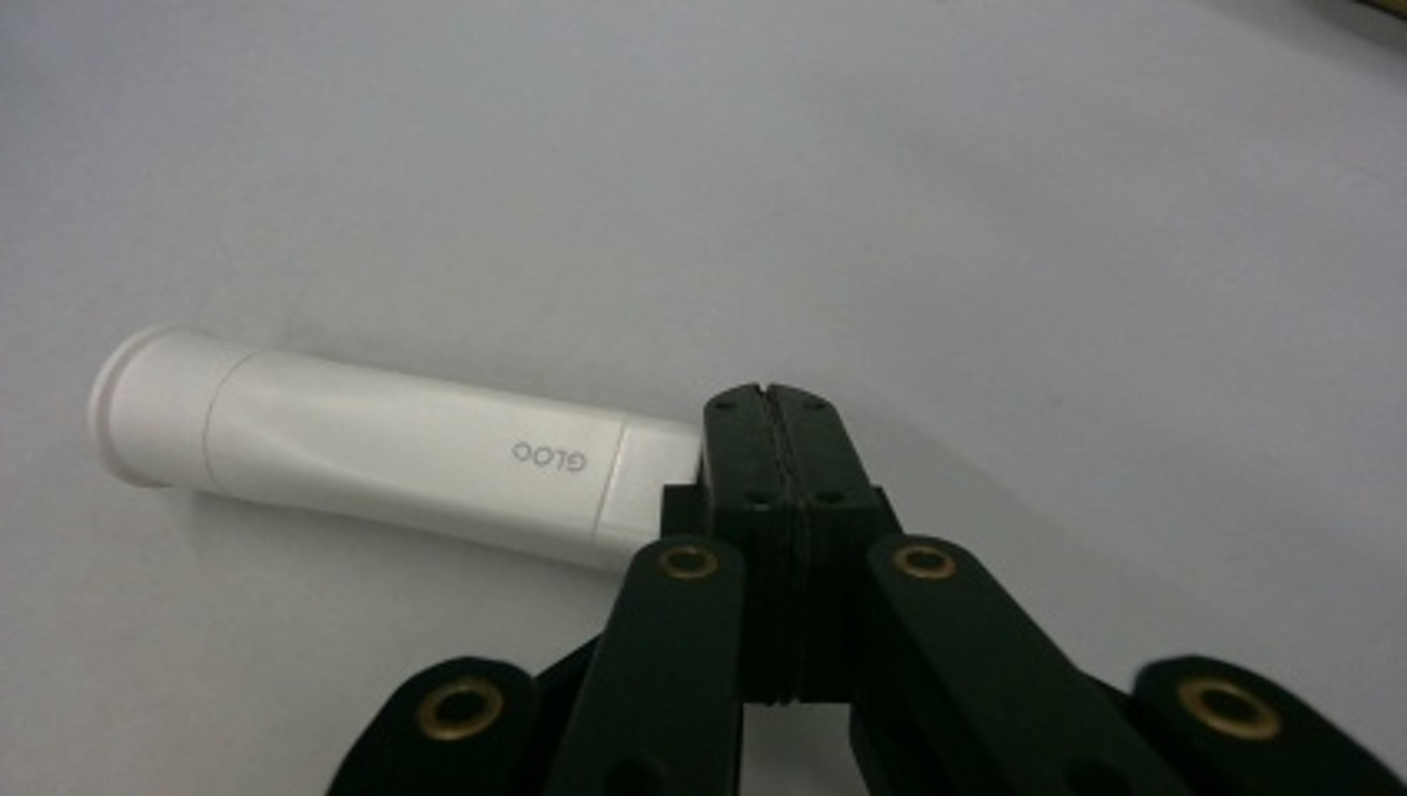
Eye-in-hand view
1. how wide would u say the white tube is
0.7 in
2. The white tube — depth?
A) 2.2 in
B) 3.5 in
B) 3.5 in
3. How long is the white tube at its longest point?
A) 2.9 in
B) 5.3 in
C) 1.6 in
A) 2.9 in
